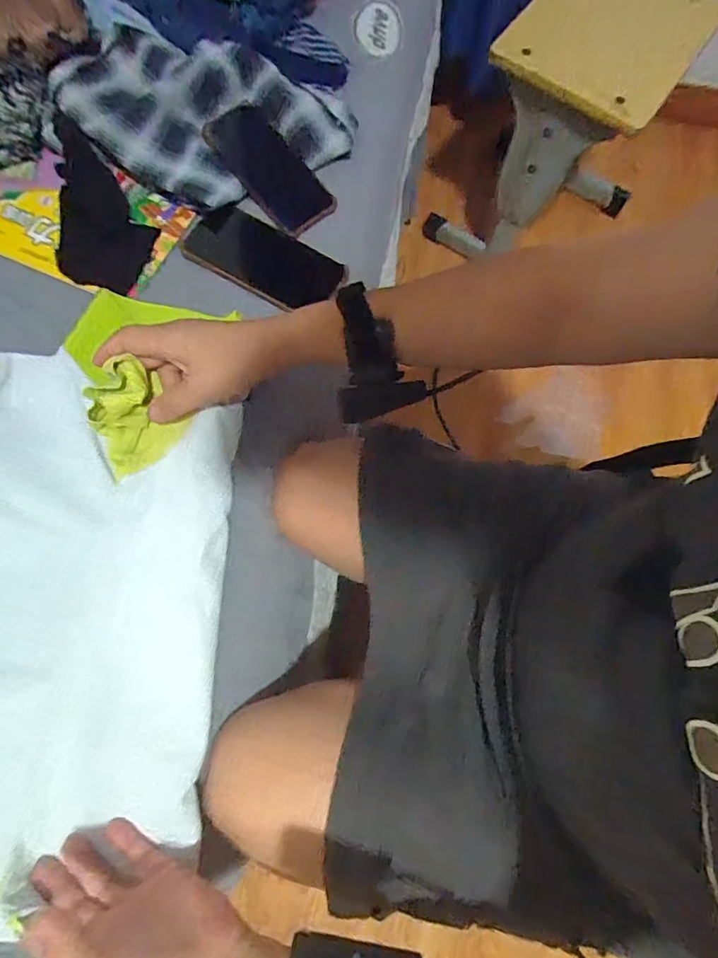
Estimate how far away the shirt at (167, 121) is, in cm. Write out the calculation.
Opposite edges: (81, 53), (318, 171)
Real span: about 28.7 cm
Span in pixels = sqrt((318 - 81)^2 + (171 - 53)^2) = 265 px
Focal length: about 490 px
Depth = focal length * real span / span in pixels = 490 * 28.7 / 265 = 53.1 cm
